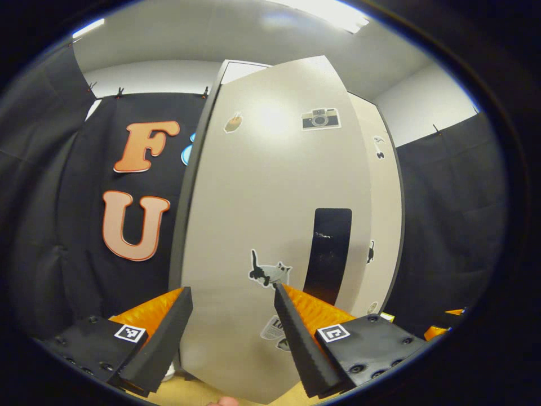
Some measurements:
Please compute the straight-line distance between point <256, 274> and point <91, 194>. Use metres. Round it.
0.83

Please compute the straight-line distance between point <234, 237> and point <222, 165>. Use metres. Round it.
0.12

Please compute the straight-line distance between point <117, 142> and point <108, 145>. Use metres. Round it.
0.05

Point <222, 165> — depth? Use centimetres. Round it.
26

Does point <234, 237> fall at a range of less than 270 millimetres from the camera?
yes

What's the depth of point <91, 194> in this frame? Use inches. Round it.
19

